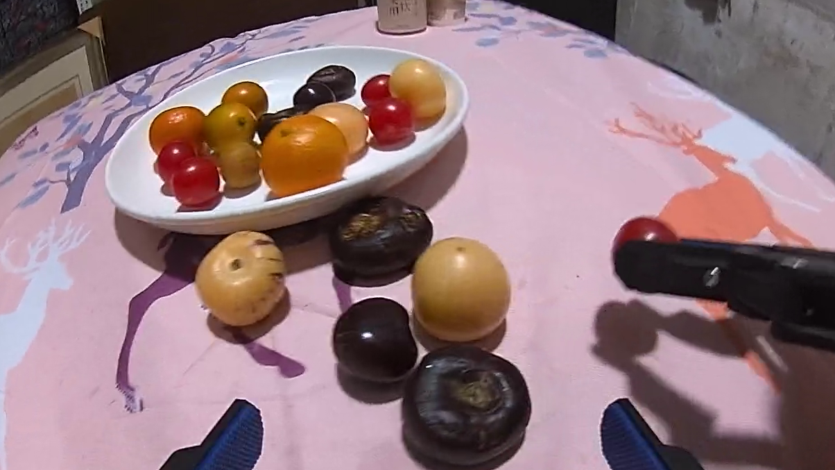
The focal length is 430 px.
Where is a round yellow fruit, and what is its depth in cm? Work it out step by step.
Pixel: (460, 289)
Edge pixels: (411, 289), (511, 289)
Span in the image = 511 - 411 = 100 px
Actual span ~ 3.8 cm
Distance from the camera = focal length * actual span / span in the image = 430 * 3.8 / 100 = 16.3 cm
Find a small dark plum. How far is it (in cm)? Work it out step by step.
Pixel: (375, 339)
Edge pixels: (361, 300), (386, 384)
Span in the image = sqrt((386 - 361)**2 + (384 - 300)**2) = 88 px
Actual span ~ 3.2 cm
Distance from the camera = focal length * actual span / span in the image = 430 * 3.2 / 88 = 15.6 cm
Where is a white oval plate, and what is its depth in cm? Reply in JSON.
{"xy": [155, 195], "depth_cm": 23.3}
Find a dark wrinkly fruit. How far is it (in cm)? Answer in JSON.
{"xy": [467, 405], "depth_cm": 13.1}
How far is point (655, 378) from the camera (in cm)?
15.7
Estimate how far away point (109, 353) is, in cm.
16.5
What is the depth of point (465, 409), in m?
0.130
